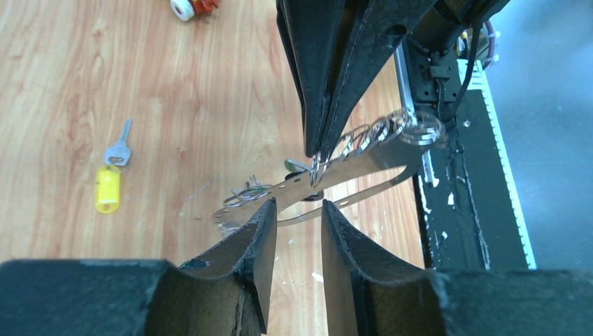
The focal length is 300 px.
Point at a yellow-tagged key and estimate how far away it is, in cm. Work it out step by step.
Position in the image: (108, 173)
Edge pixels: (107, 213), (108, 165)
Size in the image = sqrt((108 - 107)**2 + (213 - 165)**2) = 48 px
True size ~ 4.8 cm
Distance from the camera = focal length * true size / size in the image = 300 * 4.8 / 48 = 30.0 cm
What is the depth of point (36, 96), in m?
0.32
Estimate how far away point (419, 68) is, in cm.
40.0
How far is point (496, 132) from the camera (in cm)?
39.5
